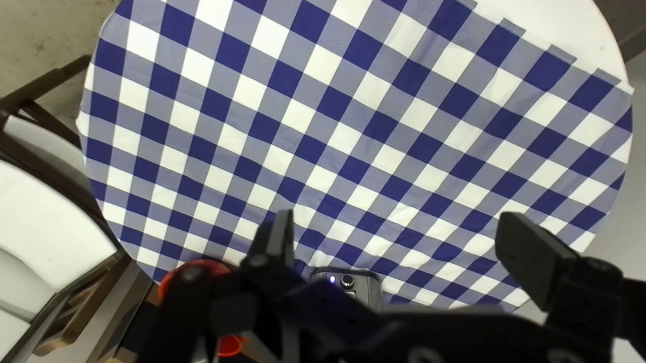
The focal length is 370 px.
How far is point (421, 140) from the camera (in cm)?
58.0
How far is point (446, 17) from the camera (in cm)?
47.9
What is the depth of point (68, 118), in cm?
143.0
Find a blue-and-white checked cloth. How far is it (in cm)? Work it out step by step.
Pixel: (386, 115)
Opposite edges: (84, 148), (627, 156)
Span in pixels = sqrt((627 - 84)**2 + (156 - 148)**2) = 543 px
Real span ~ 87.6 cm
Depth = focal length * real span / span in pixels = 370 * 87.6 / 543 = 59.7 cm
